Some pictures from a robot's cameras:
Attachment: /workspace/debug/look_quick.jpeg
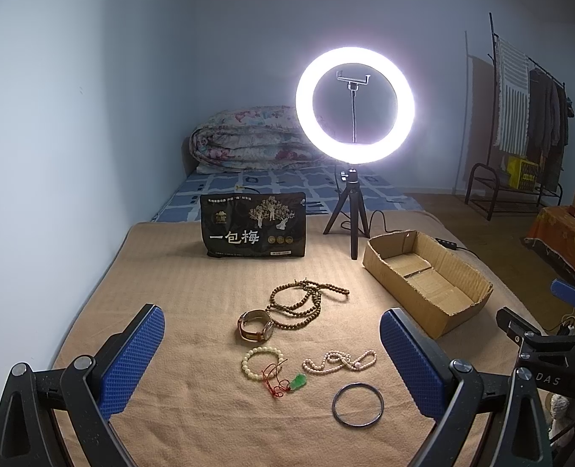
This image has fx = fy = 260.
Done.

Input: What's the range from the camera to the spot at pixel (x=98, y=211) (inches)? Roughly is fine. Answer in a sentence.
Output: The spot at pixel (x=98, y=211) lies at roughly 20 inches from the camera.
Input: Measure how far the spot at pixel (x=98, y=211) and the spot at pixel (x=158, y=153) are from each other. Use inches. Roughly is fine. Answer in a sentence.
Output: Going straight from the spot at pixel (x=98, y=211) to the spot at pixel (x=158, y=153) covers 18 inches.
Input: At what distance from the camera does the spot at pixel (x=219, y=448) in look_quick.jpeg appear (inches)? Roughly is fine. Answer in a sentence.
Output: Along the camera's viewing axis, the spot at pixel (x=219, y=448) in look_quick.jpeg is 9 inches out.
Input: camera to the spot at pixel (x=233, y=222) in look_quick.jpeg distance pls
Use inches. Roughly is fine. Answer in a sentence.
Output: Along the camera's viewing axis, the spot at pixel (x=233, y=222) in look_quick.jpeg is 22 inches out.
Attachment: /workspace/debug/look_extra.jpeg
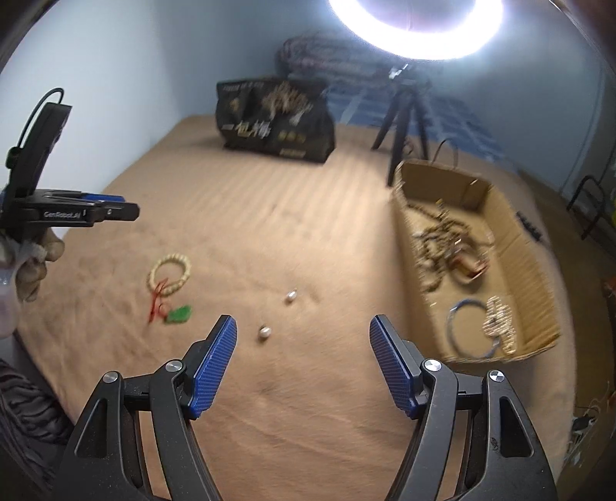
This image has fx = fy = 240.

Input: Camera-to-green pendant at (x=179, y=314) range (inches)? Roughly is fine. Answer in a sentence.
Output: Along the camera's viewing axis, the green pendant at (x=179, y=314) is 9 inches out.
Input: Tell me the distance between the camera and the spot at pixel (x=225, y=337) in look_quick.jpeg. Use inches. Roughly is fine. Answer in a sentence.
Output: From the lens, the spot at pixel (x=225, y=337) in look_quick.jpeg is about 15 inches away.
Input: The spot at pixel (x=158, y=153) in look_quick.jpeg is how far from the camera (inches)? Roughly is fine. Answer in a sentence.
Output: The image puts the spot at pixel (x=158, y=153) in look_quick.jpeg at a depth of 34 inches.
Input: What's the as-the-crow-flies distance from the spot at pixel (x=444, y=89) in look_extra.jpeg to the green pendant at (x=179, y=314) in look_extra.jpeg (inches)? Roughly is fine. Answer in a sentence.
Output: The Euclidean distance from the spot at pixel (x=444, y=89) in look_extra.jpeg to the green pendant at (x=179, y=314) in look_extra.jpeg measures 66 inches.
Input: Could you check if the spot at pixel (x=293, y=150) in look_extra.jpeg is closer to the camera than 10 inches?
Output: no
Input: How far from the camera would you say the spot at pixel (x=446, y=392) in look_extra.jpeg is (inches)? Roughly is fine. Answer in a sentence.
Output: From where the picture was taken, the spot at pixel (x=446, y=392) in look_extra.jpeg is about 2 inches away.
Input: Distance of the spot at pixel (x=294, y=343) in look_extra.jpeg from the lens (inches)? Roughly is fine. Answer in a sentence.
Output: Along the camera's viewing axis, the spot at pixel (x=294, y=343) in look_extra.jpeg is 8 inches out.
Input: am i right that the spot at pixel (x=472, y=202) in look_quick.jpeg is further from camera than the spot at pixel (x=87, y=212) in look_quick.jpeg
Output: yes
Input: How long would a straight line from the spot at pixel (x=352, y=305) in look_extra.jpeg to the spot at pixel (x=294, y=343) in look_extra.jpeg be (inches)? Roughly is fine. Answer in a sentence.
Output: In the real scene, the spot at pixel (x=352, y=305) in look_extra.jpeg and the spot at pixel (x=294, y=343) in look_extra.jpeg are separated by 3 inches, point to point.
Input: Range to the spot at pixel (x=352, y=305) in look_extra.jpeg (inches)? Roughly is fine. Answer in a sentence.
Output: The distance from the camera to the spot at pixel (x=352, y=305) in look_extra.jpeg is 9 inches.
